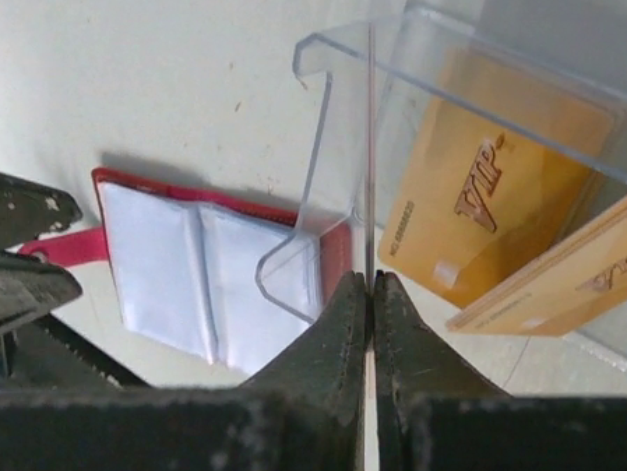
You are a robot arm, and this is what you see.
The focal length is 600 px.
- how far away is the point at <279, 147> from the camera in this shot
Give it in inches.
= 10.4
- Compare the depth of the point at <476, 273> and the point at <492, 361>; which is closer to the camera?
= point at <476, 273>
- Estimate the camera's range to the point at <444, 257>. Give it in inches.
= 8.3
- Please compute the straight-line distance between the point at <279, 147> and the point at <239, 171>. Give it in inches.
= 1.1
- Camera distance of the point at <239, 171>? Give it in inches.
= 11.1
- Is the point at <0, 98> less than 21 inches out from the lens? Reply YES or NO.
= YES.
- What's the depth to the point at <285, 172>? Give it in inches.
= 10.5
